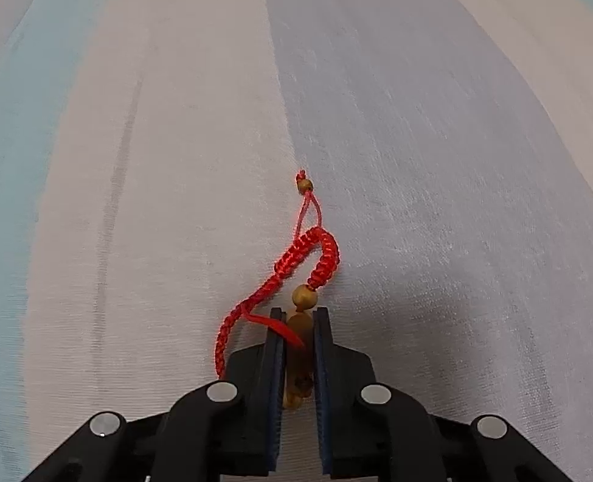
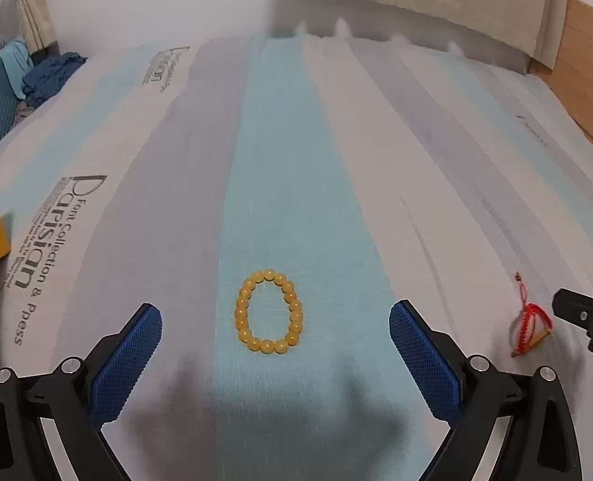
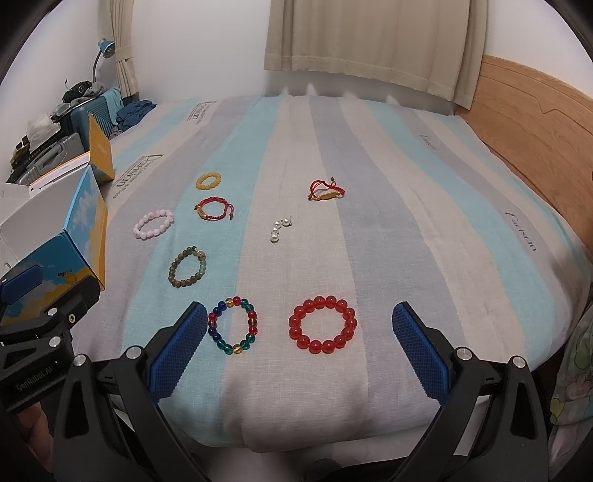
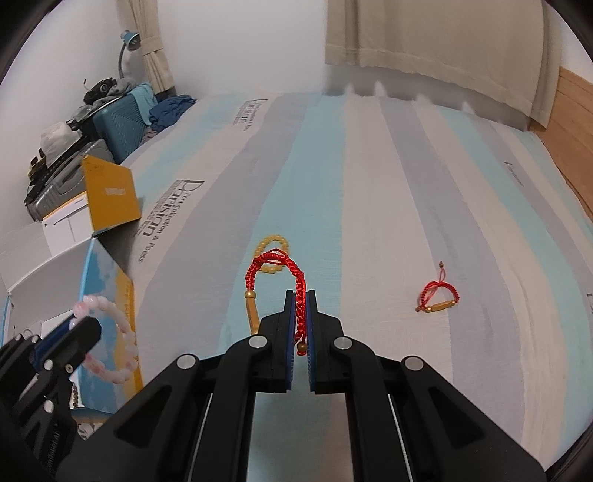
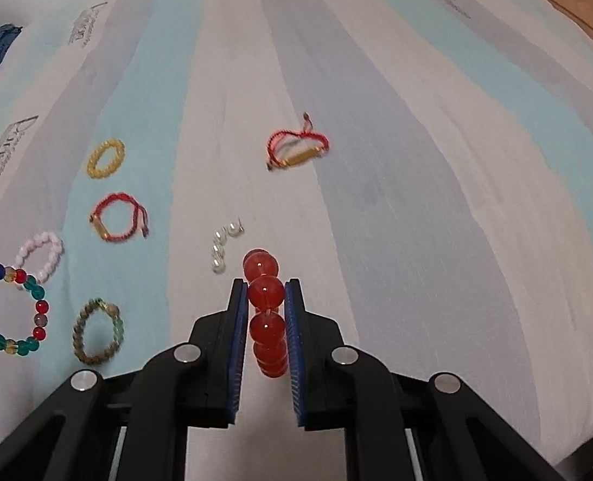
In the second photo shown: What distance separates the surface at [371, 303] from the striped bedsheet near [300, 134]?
about 0.277 m
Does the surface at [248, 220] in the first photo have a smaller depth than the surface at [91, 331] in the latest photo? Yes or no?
yes
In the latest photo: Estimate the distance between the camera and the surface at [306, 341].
about 0.089 m
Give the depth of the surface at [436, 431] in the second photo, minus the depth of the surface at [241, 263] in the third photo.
-0.144 m
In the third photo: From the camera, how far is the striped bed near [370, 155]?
about 0.596 m
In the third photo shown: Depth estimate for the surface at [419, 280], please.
about 0.290 m
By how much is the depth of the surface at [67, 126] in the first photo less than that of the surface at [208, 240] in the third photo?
0.118 m
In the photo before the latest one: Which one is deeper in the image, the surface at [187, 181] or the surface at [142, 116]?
the surface at [142, 116]
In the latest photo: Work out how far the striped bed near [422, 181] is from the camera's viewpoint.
about 0.323 m
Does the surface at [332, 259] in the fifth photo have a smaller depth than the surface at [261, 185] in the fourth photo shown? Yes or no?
yes
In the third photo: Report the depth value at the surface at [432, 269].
about 0.304 m
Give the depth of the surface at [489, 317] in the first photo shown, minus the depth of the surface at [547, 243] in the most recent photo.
-0.143 m
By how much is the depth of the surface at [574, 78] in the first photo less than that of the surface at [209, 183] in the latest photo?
0.159 m
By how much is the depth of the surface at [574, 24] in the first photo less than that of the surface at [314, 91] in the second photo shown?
0.303 m
